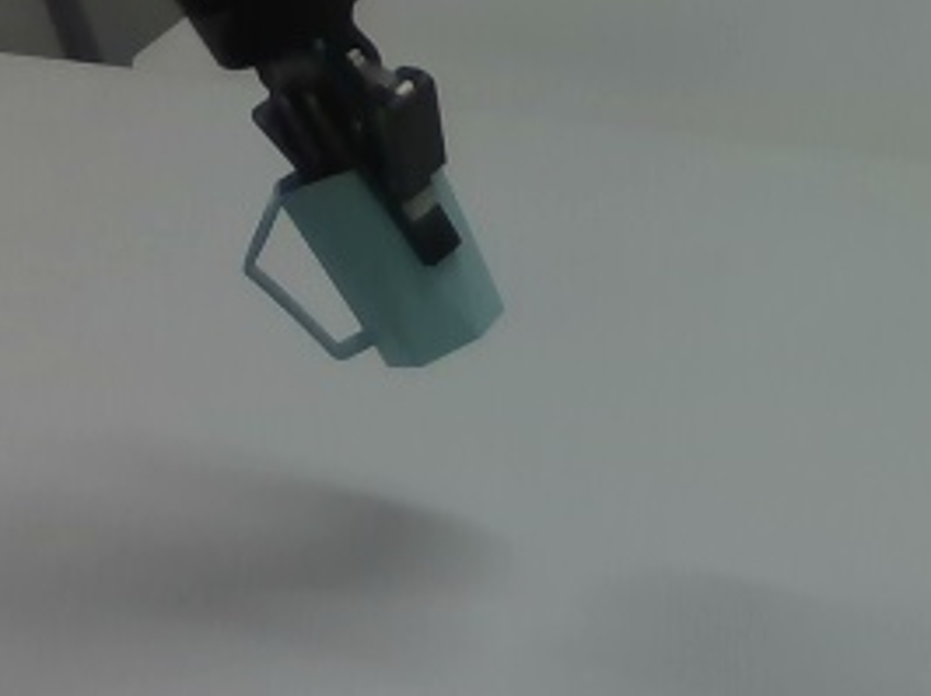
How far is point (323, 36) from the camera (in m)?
0.941
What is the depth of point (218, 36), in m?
0.941
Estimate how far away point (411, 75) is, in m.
0.941
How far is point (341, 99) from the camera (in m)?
0.962
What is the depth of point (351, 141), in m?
0.971
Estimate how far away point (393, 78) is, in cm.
93.7
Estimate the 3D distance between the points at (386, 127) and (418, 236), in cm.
7.3
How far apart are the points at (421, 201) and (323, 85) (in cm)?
7.3
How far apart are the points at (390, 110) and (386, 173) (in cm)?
5.4
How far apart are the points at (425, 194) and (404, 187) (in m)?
0.013
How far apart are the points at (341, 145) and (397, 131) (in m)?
0.043
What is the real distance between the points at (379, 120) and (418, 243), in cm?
8.1
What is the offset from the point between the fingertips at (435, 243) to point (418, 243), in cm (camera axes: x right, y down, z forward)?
-0.6, 0.0, -1.3
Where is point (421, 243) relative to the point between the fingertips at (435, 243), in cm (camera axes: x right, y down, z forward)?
-0.4, 0.0, -1.6
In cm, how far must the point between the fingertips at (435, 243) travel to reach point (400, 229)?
1.8
